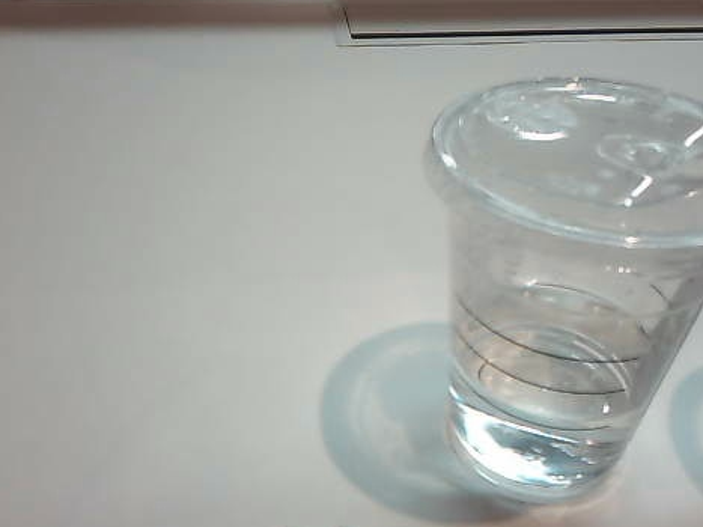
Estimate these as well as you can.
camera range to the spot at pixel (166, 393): 28.0 centimetres.
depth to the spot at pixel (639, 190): 17.5 centimetres.
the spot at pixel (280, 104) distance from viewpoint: 50.9 centimetres.
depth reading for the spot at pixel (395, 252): 36.0 centimetres.
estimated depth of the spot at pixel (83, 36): 62.1 centimetres.
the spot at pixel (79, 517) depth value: 23.6 centimetres.
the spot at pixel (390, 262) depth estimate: 35.2 centimetres.
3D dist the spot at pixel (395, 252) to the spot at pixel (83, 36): 41.3 centimetres.
